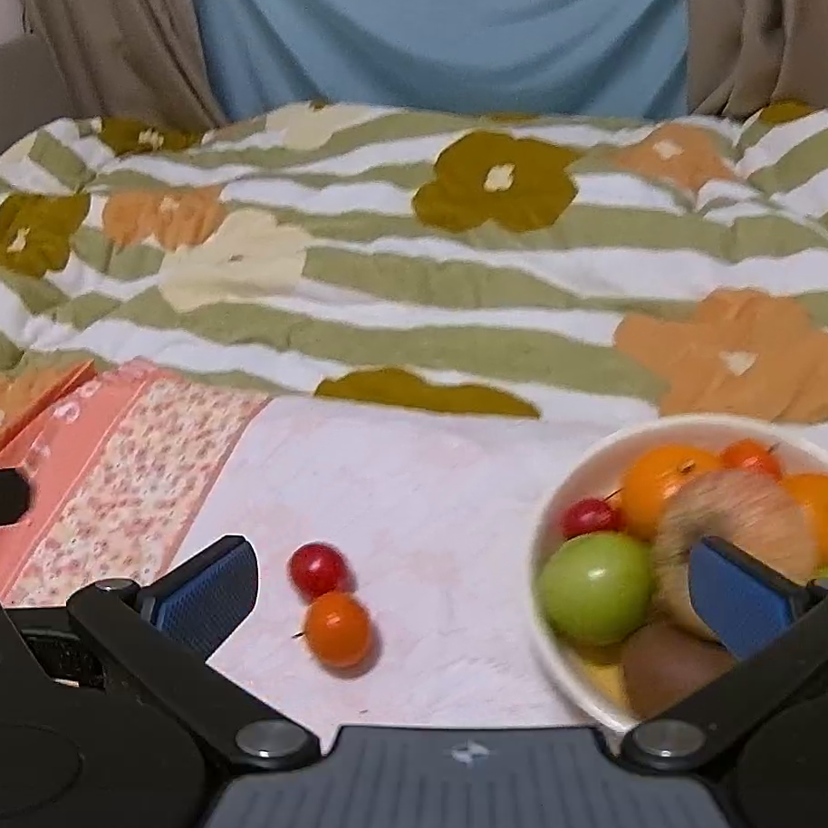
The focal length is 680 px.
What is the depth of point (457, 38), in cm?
138.2
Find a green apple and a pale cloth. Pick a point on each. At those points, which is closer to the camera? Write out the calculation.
Green apple: pixel (594, 587), depth ≈ 28.0 cm
Pale cloth: pixel (440, 478), depth ≈ 39.9 cm
Compare the depths: 28.0 < 39.9
Closer: green apple
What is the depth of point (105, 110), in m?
1.45
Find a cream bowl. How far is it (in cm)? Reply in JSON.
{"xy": [549, 641], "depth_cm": 27.9}
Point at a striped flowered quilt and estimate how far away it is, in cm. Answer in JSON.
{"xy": [458, 261], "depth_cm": 88.3}
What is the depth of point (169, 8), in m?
1.28
